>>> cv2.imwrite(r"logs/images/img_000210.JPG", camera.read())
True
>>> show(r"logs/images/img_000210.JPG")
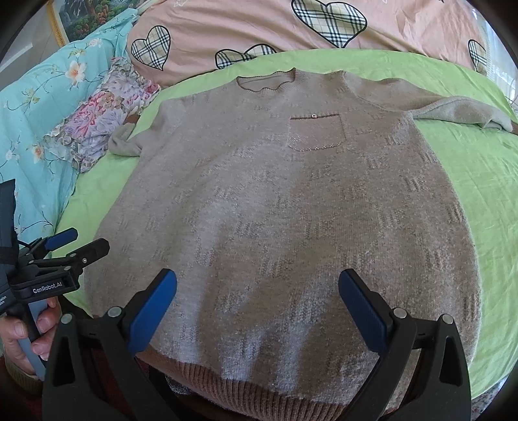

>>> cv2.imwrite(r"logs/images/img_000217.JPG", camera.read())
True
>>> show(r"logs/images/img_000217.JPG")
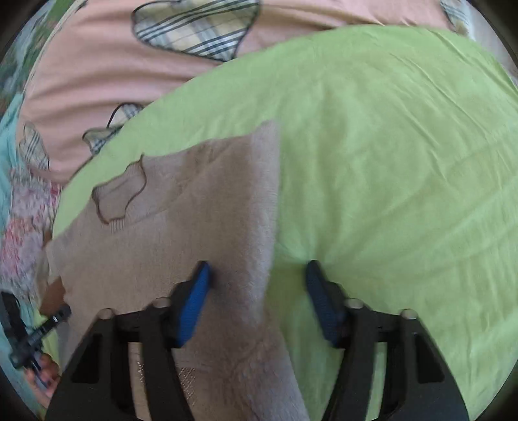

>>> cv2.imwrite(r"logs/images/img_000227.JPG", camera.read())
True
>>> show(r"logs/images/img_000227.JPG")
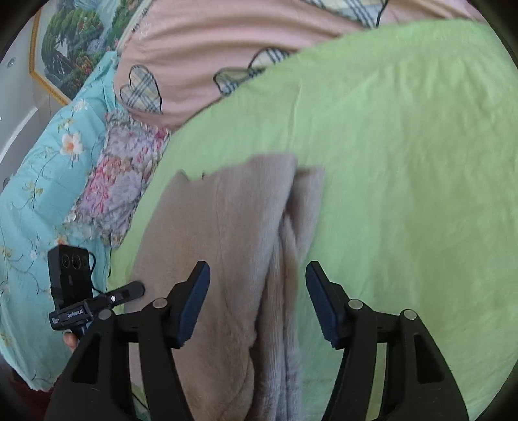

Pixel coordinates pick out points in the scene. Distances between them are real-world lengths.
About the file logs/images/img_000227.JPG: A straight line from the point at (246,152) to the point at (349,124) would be 15.5 centimetres long.
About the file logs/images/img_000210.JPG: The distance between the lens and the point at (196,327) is 13.5 centimetres.
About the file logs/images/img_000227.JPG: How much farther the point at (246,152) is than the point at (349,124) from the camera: 8.7 centimetres.
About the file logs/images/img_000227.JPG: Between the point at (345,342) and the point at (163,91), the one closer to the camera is the point at (345,342).
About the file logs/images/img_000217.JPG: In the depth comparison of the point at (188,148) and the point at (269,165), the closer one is the point at (269,165).
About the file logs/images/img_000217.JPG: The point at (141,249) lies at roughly 17.8 centimetres from the camera.
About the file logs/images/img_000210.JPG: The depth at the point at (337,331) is 10.3 centimetres.
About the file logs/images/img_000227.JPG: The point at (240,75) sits 38.3 centimetres from the camera.
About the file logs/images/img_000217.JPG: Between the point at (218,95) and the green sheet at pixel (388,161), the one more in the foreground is the green sheet at pixel (388,161).
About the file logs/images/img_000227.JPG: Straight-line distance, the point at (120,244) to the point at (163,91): 47.0 centimetres.
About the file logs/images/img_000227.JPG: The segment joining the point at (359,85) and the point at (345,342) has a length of 29.6 centimetres.
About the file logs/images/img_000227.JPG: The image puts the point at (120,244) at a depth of 50.6 centimetres.
